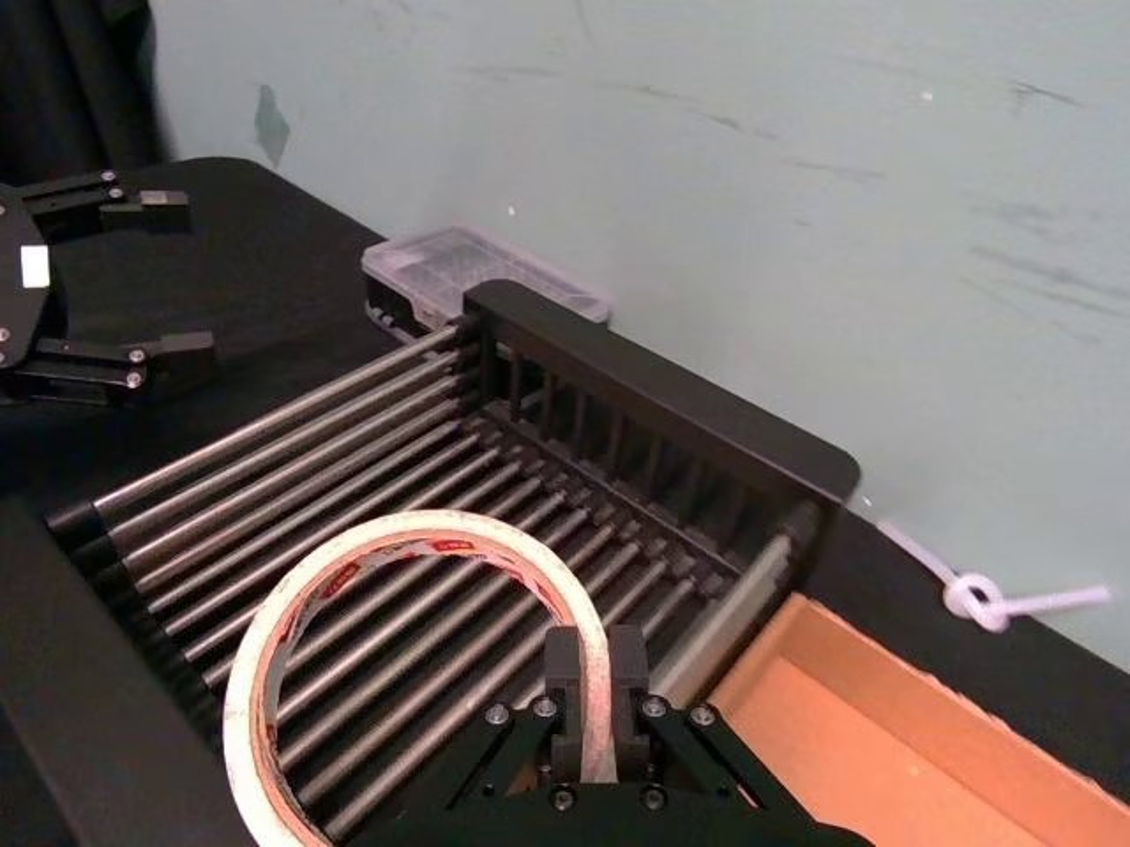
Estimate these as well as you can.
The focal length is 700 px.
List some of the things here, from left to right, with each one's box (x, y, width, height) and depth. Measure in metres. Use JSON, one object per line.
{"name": "black roller rack", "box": [0, 281, 860, 566], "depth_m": 0.347}
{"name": "clear plastic case", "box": [362, 228, 249, 102], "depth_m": 0.461}
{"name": "orange cardboard box", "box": [710, 595, 420, 252], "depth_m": 0.282}

